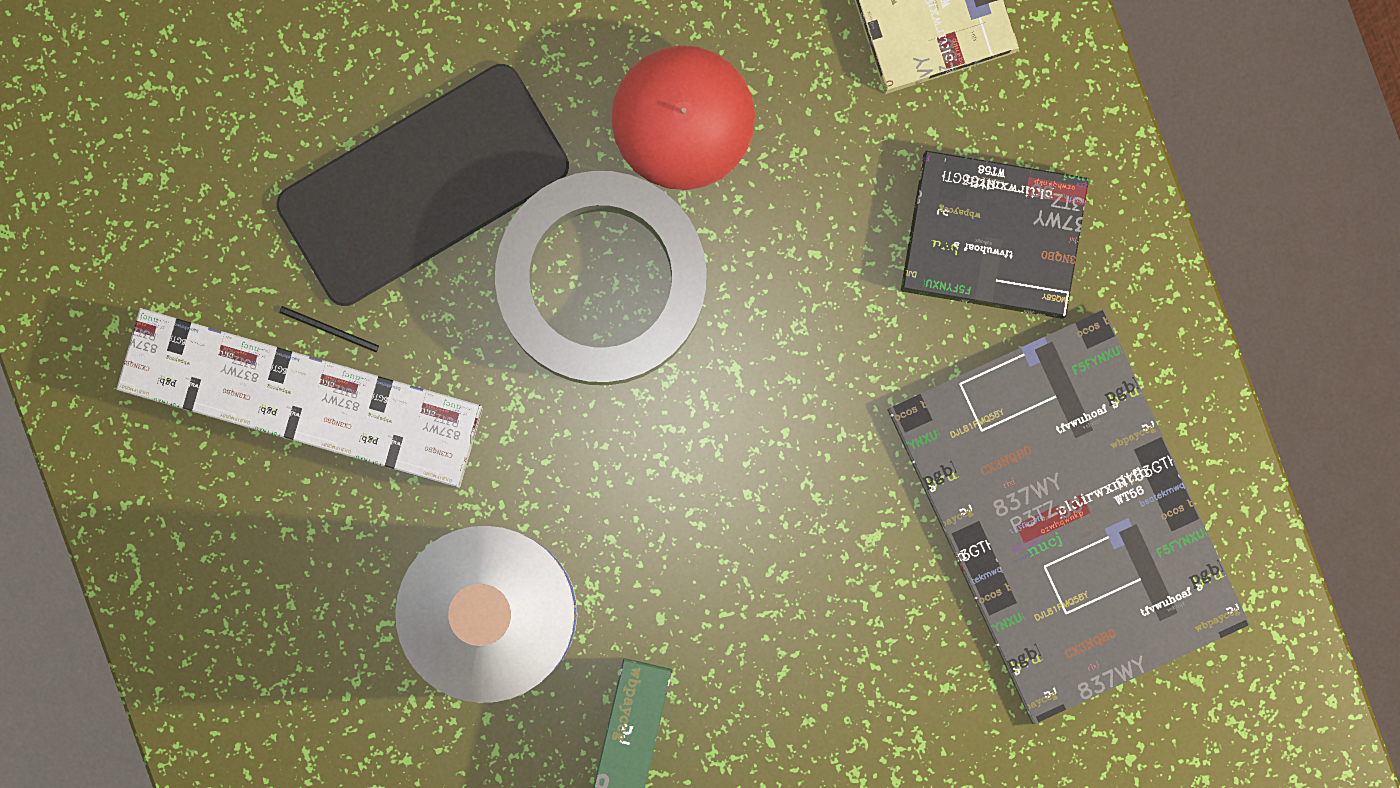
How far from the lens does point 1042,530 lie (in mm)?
2940

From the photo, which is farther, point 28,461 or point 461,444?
point 28,461

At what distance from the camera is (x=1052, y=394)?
2.943m

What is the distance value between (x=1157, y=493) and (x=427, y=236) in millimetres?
417

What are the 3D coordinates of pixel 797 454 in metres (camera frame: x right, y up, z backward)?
(0.053, -0.033, -2.955)

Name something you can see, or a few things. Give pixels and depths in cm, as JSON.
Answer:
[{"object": "bottle", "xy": [485, 614], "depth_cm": 264.0}, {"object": "box", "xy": [299, 398], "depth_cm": 291.5}]

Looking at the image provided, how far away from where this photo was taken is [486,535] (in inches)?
106.70

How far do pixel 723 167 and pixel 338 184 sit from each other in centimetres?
21.1

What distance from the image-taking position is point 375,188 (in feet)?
9.678

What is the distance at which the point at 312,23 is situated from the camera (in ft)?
9.714

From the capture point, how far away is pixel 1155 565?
2.940 m

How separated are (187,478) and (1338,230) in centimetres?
99.8

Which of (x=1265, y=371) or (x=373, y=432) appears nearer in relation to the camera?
(x=373, y=432)

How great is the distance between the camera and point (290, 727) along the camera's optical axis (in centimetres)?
294.7

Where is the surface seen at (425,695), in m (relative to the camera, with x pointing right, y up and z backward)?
(-0.148, -0.163, -2.948)

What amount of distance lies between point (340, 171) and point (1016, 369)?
0.380 meters

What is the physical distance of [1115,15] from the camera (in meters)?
2.967
